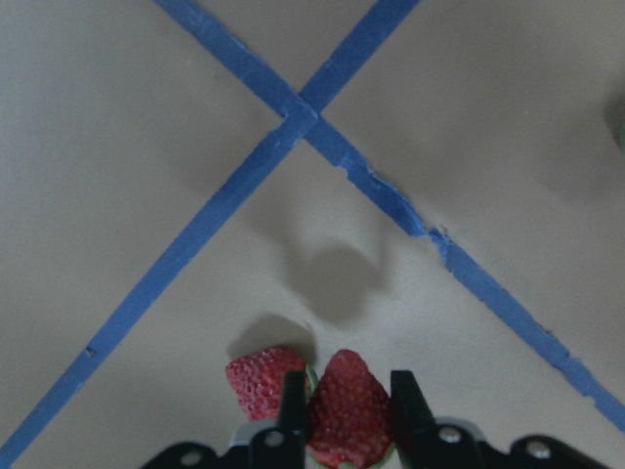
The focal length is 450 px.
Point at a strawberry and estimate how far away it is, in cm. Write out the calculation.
Pixel: (255, 375)
Endpoints: (238, 397), (306, 364)
Apparent span = √((306 - 238)² + (397 - 364)²) = 76 px
Actual span ≈ 2.9 cm
Distance from the camera = focal length × actual span / apparent span = 450 × 2.9 / 76 = 17.2 cm
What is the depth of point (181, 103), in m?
0.155
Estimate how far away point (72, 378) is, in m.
0.206
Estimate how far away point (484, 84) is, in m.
0.148
